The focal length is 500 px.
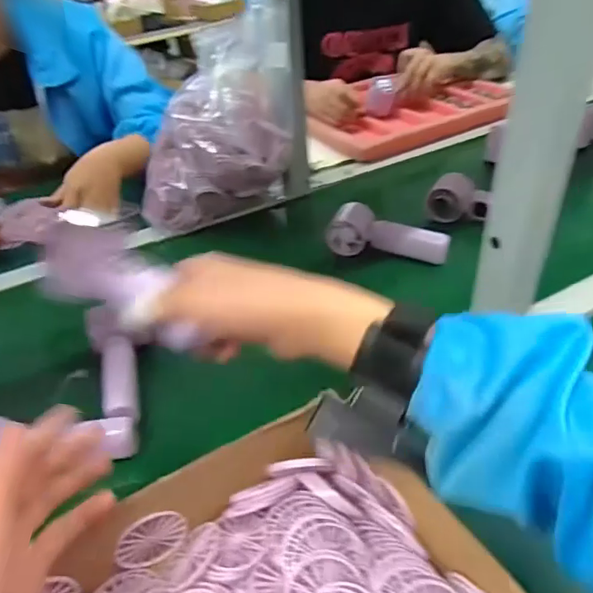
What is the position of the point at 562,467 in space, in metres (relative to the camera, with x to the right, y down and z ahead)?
(0.105, 0.068, 0.194)

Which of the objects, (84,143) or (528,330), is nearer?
(528,330)

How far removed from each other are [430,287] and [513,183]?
268 mm

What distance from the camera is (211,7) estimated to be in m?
2.523

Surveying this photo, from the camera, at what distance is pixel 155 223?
2.467 ft

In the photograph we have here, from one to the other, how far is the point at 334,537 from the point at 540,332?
20.4 cm

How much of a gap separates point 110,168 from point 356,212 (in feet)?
1.283

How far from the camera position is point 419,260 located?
648mm

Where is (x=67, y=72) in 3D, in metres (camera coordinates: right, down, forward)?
(-0.415, -0.406, 0.907)

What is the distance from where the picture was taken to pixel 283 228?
875 mm

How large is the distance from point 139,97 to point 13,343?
1.652 feet

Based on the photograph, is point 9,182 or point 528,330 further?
point 9,182

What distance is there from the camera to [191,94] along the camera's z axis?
712 mm

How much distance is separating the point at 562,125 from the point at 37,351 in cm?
87.3

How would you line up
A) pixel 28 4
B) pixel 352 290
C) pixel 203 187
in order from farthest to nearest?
pixel 28 4 > pixel 203 187 > pixel 352 290

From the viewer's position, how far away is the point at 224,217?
76.9cm

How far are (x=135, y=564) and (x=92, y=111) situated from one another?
0.835 metres

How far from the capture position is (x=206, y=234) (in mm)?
784

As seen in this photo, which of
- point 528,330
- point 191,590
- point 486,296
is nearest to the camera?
point 528,330

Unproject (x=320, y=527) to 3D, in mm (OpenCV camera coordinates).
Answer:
(17, 157, 337)

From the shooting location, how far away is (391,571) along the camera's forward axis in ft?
1.033

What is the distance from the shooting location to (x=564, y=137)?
36.8cm

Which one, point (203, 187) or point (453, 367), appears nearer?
point (453, 367)
